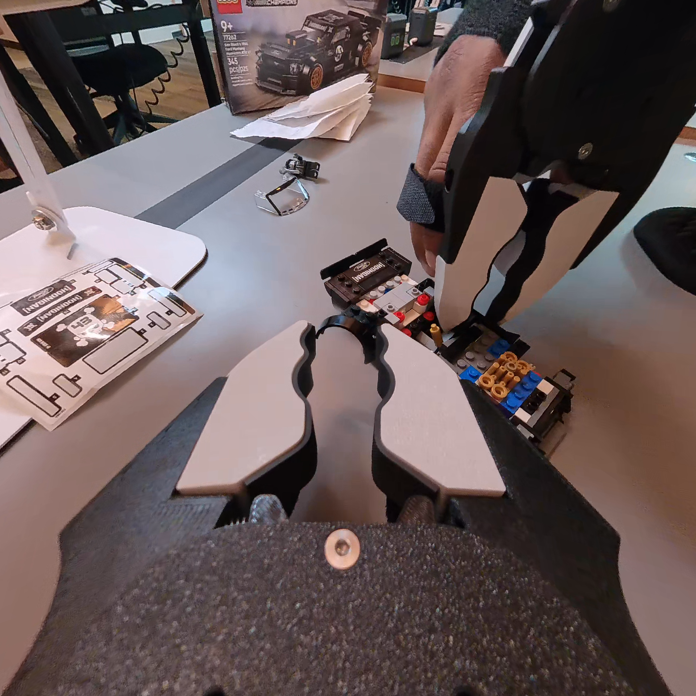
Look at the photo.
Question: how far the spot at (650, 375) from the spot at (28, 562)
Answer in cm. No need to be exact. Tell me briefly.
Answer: Just about 36 cm.

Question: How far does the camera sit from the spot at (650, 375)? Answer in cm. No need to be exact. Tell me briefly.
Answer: Approximately 20 cm.

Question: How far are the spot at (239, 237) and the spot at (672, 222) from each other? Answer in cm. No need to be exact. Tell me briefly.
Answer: Approximately 40 cm.

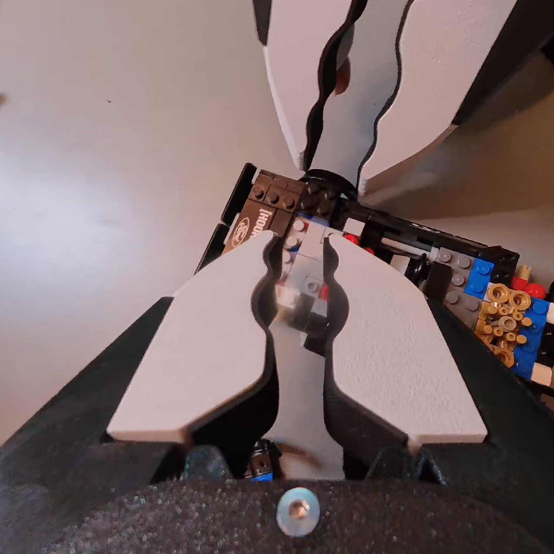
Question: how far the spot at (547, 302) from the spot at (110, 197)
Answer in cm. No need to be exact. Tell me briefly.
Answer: Just about 23 cm.

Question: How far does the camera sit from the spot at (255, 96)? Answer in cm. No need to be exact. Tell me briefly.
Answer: Approximately 21 cm.

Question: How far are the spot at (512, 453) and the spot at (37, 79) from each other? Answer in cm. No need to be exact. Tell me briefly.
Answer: Approximately 32 cm.

